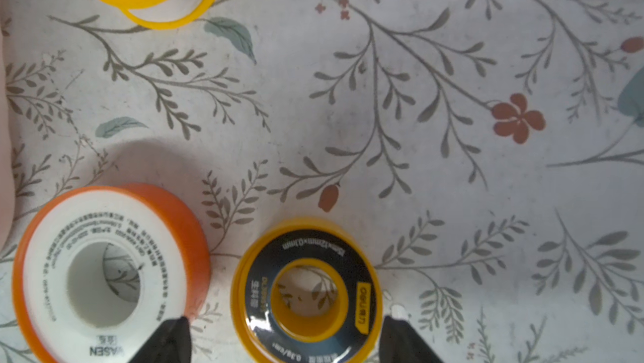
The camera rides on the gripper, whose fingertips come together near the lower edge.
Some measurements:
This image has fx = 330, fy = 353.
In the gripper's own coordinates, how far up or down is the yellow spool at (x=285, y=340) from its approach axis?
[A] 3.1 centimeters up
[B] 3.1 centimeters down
[B]
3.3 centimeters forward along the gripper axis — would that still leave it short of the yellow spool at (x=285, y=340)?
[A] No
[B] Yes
[A]
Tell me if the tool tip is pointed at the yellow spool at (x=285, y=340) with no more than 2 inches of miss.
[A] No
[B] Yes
[B]
